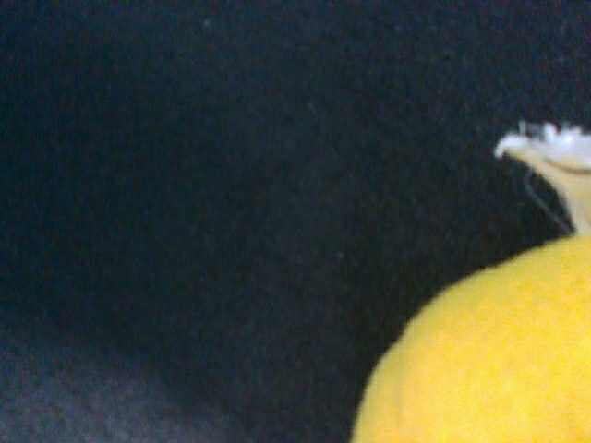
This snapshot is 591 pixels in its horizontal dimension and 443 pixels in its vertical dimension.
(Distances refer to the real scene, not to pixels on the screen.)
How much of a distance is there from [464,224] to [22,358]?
0.067m

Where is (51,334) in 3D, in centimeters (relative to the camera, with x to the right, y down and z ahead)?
(-3.6, 1.6, 8.3)

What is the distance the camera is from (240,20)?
82 mm

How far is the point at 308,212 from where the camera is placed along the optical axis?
82 mm

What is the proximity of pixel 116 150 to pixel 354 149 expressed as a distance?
35 mm

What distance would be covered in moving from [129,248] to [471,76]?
55 millimetres

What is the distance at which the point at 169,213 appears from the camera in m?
0.082

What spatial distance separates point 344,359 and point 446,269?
0.020 metres

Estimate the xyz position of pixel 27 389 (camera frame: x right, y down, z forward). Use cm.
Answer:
(-3.9, 2.4, 8.3)

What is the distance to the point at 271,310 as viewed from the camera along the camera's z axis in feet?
0.268

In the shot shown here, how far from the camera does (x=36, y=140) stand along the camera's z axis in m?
0.083

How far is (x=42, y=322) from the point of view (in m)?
0.083

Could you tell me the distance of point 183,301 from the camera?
8.2 cm

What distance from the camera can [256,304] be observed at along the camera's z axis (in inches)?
3.22

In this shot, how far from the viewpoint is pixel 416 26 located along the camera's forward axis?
0.265 ft

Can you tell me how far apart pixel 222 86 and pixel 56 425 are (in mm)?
55

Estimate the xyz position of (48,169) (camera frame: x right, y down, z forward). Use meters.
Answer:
(-0.036, -0.008, 0.083)

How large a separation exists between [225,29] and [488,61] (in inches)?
1.49
